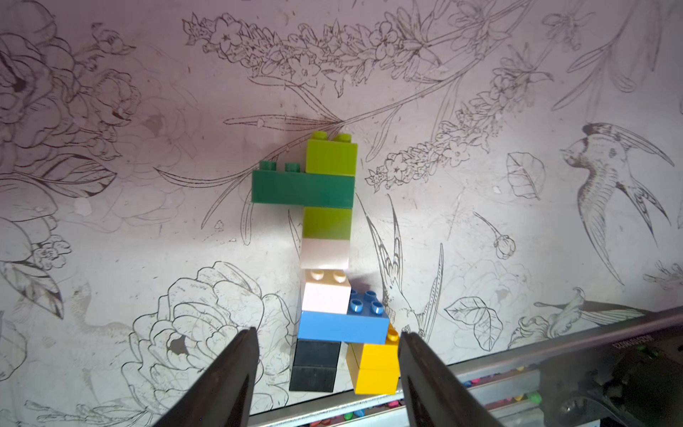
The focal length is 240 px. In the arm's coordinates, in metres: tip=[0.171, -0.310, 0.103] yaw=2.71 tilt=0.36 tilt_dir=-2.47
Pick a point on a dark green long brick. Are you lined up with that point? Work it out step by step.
Dark green long brick: at (300, 189)
Where the gripper would land: (313, 273)
Offset right in the image ≈ -0.008 m
Offset up in the image ≈ 0.054 m
Image right, in the arm's axes = (cos(yaw), sin(yaw)) = (cos(2.71), sin(2.71)) = (-0.908, 0.418)
Image up, in the arm's axes = (-sin(yaw), cos(yaw)) = (-0.418, -0.908)
Move = offset right × image right + offset up × image up = -0.008 × (-0.908, 0.418) + 0.054 × (-0.418, -0.908) = (-0.015, -0.052) m
New position = tip + move = (0.171, -0.310) + (-0.015, -0.052) = (0.156, -0.362) m
Distance to move = √((-0.015)² + (-0.052)²) = 0.054 m
Lined up (within 0.02 m)? 0.054 ≥ 0.02, so no
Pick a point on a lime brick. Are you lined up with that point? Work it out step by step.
Lime brick: at (326, 221)
Where the gripper would land: (313, 273)
Offset right in the image ≈ 0.008 m
Offset up in the image ≈ 0.033 m
Image right, in the arm's axes = (cos(yaw), sin(yaw)) = (cos(2.71), sin(2.71)) = (-0.908, 0.418)
Image up, in the arm's axes = (-sin(yaw), cos(yaw)) = (-0.418, -0.908)
Move = offset right × image right + offset up × image up = 0.008 × (-0.908, 0.418) + 0.033 × (-0.418, -0.908) = (-0.021, -0.027) m
New position = tip + move = (0.171, -0.310) + (-0.021, -0.027) = (0.150, -0.337) m
Distance to move = √((-0.021)² + (-0.027)²) = 0.034 m
Lined up (within 0.02 m)? 0.034 ≥ 0.02, so no
